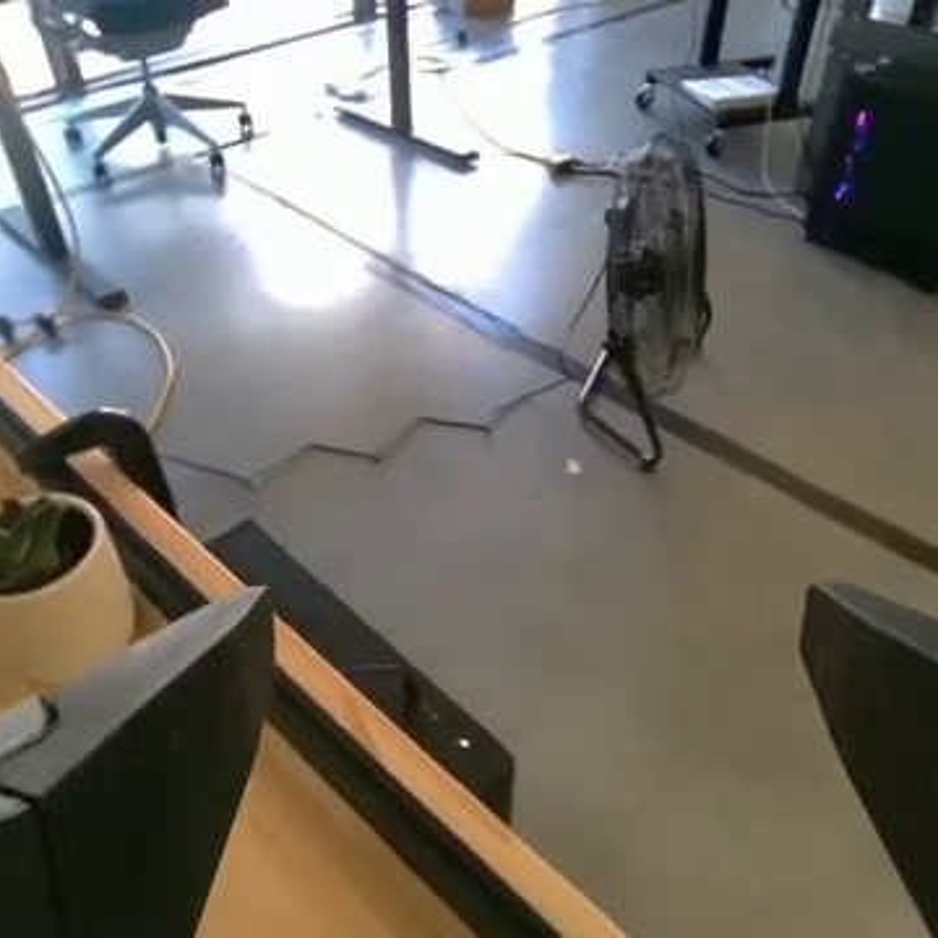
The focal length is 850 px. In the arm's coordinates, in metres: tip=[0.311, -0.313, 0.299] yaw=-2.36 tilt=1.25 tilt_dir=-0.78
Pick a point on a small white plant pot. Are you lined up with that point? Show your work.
Small white plant pot: at (56, 629)
Where the gripper would land if lowered straight down: below the picture
Offset right in the picture: about -0.229 m
Offset up in the picture: about 0.209 m
Picture right, in the arm's axes = (cos(yaw), sin(yaw)) = (cos(-2.36), sin(-2.36)) = (-0.710, -0.704)
Picture up, in the arm's axes = (-sin(yaw), cos(yaw)) = (0.704, -0.710)
Move = offset right * picture right + offset up * picture up = -0.229 * (-0.710, -0.704) + 0.209 * (0.704, -0.710) = (0.310, 0.013) m
New position = tip + move = (0.311, -0.313) + (0.310, 0.013) = (0.621, -0.300) m
Distance to move = sqrt(0.310^2 + 0.013^2) = 0.310 m
Lined up (within 0.02 m)? 0.310 >= 0.02, so no
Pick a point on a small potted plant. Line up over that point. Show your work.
Small potted plant: at (32, 561)
Where the gripper would land if lowered straight down: below the picture
Offset right in the picture: about -0.239 m
Offset up in the picture: about 0.229 m
Picture right, in the arm's axes = (cos(yaw), sin(yaw)) = (cos(-2.36), sin(-2.36)) = (-0.710, -0.704)
Picture up, in the arm's axes = (-sin(yaw), cos(yaw)) = (0.704, -0.710)
Move = offset right * picture right + offset up * picture up = -0.239 * (-0.710, -0.704) + 0.229 * (0.704, -0.710) = (0.331, 0.006) m
New position = tip + move = (0.311, -0.313) + (0.331, 0.006) = (0.642, -0.307) m
Distance to move = sqrt(0.331^2 + 0.006^2) = 0.331 m
Lined up already (within 0.02 m)? 0.331 >= 0.02, so no
